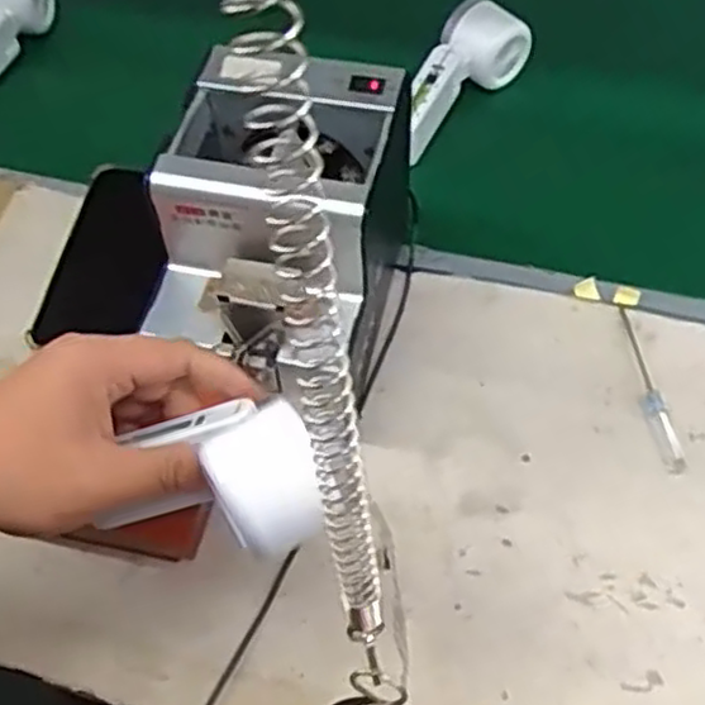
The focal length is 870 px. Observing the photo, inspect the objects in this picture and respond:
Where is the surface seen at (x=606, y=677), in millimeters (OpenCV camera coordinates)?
(133, 170, 453)

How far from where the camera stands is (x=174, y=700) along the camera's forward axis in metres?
0.46

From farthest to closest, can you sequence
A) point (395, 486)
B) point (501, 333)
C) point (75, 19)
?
point (75, 19)
point (501, 333)
point (395, 486)

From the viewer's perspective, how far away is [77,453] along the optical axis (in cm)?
38.0

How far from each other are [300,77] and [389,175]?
0.10 metres

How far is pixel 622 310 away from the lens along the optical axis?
0.59 m

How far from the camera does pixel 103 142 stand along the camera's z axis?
94.1 centimetres

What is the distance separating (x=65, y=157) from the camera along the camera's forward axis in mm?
985

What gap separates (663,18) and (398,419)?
0.47 m

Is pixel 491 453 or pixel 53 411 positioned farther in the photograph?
pixel 491 453

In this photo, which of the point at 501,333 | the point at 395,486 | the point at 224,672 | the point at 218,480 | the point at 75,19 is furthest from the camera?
the point at 75,19

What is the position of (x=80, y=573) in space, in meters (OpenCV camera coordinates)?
(-0.158, 0.129, 0.501)

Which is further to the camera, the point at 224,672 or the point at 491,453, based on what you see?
the point at 491,453

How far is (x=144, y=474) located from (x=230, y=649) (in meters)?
0.13

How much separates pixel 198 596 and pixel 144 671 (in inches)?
1.90

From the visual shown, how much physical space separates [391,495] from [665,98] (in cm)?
51.3

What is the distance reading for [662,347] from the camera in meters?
0.58

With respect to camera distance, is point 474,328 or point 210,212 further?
point 474,328

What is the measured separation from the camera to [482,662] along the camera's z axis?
45.9 cm

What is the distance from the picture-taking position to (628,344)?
57.8 cm

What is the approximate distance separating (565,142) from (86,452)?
610 mm

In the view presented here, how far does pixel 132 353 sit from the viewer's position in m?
0.39

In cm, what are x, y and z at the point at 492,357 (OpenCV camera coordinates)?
(9.3, 0.3, 57.7)
